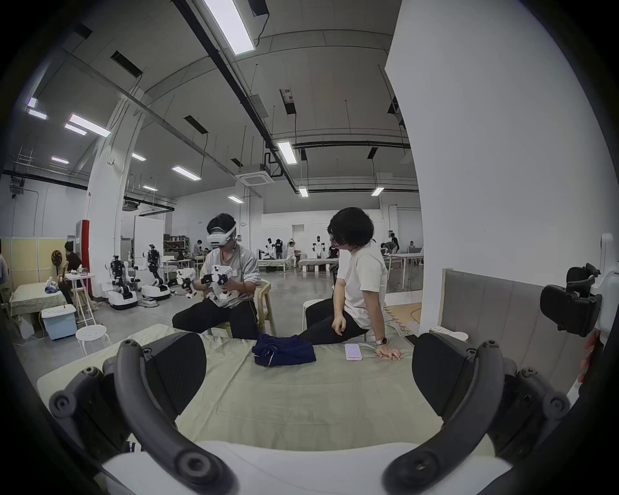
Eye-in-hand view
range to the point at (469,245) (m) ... 0.8
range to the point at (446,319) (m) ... 0.8
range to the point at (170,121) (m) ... 3.9
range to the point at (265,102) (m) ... 4.2
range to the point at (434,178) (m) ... 1.1
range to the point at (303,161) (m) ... 8.4
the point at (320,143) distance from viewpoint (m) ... 4.3
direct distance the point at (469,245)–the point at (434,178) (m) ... 0.6
